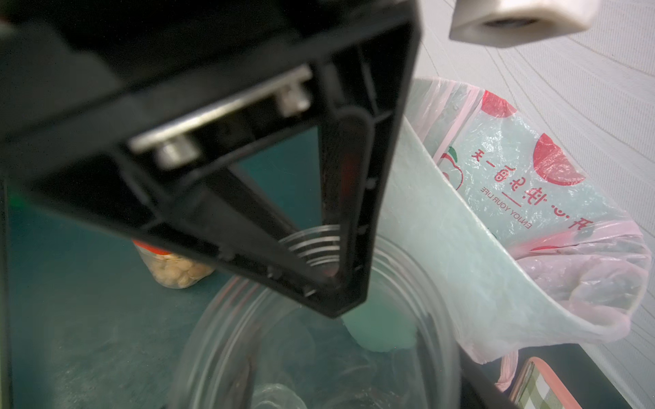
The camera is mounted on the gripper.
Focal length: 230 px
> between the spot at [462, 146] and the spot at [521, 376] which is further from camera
spot at [521, 376]
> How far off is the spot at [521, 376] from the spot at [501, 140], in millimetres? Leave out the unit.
378
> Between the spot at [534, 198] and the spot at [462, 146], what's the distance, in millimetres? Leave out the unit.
95
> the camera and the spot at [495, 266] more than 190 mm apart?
No.
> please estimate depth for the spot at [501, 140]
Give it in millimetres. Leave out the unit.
279
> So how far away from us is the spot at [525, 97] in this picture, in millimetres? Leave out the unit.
458
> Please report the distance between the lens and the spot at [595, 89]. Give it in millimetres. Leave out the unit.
385
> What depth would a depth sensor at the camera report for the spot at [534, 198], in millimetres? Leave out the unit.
257
